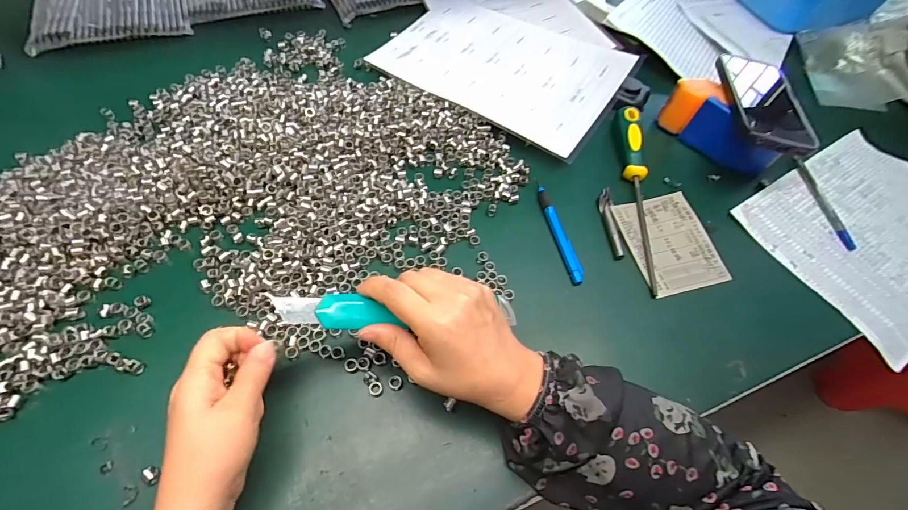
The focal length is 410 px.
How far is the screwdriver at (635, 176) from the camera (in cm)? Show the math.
Edges: (628, 106), (654, 298)
Real span across the line of sight ≈ 21.0 cm
Span in the image = √((654 - 628)² + (298 - 106)²) = 194 px
Distance from the camera = focal length · real span / span in the image = 410 · 21.0 / 194 = 44.4 cm
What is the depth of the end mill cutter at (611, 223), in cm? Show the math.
Edges: (601, 190), (618, 259)
Real span across the line of sight ≈ 7.6 cm
Span in the image = √((618 - 601)² + (259 - 190)²) = 71 px
Distance from the camera = focal length · real span / span in the image = 410 · 7.6 / 71 = 43.9 cm
